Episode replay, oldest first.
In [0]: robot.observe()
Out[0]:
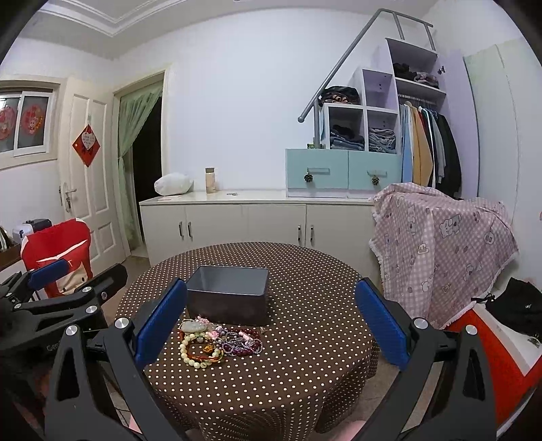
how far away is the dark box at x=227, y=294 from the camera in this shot 309 mm
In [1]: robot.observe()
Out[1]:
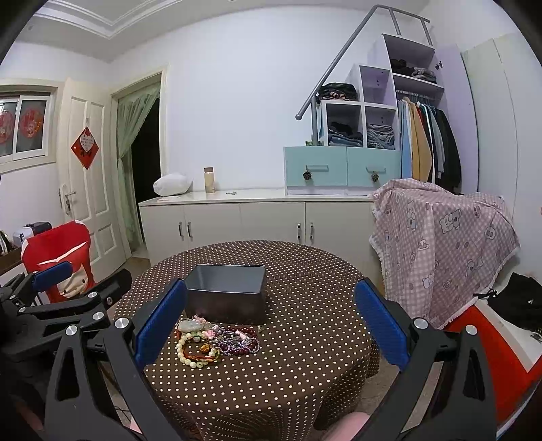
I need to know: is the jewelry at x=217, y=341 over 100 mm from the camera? yes
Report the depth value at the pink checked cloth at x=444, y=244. 622 mm
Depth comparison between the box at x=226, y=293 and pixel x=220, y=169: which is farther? pixel x=220, y=169
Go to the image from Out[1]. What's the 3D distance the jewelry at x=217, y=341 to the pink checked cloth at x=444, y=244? 859 mm
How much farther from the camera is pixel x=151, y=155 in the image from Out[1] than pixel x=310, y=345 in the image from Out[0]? 1843 mm
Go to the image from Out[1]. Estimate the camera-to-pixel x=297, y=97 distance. 1390 mm
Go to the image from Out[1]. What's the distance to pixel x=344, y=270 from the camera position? 476 mm
